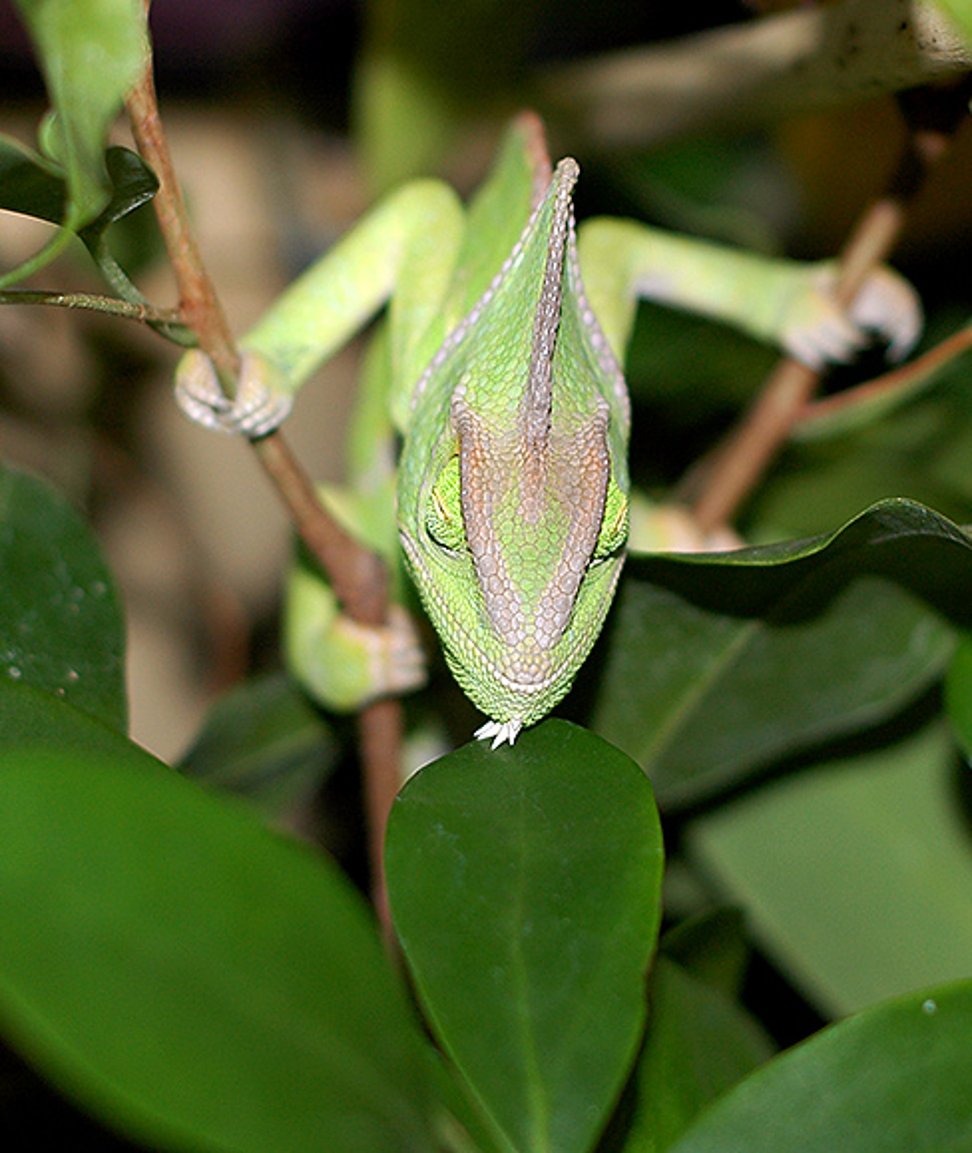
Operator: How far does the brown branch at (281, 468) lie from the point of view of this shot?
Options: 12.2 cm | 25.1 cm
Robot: 25.1 cm
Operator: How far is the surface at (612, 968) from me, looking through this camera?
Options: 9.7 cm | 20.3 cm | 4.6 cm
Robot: 20.3 cm
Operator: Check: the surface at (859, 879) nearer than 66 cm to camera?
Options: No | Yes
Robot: Yes
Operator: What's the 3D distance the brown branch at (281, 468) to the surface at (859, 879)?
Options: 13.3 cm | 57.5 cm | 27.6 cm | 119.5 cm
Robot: 13.3 cm
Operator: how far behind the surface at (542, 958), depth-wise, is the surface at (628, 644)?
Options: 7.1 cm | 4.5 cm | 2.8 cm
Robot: 7.1 cm
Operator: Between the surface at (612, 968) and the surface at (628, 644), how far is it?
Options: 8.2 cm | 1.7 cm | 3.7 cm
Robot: 8.2 cm
